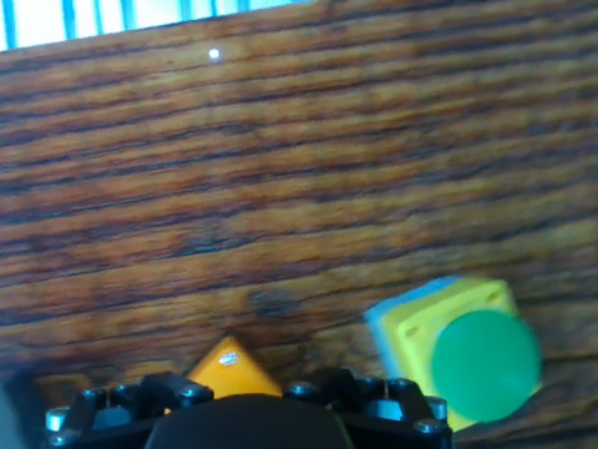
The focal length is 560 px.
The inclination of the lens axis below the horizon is 82 degrees.
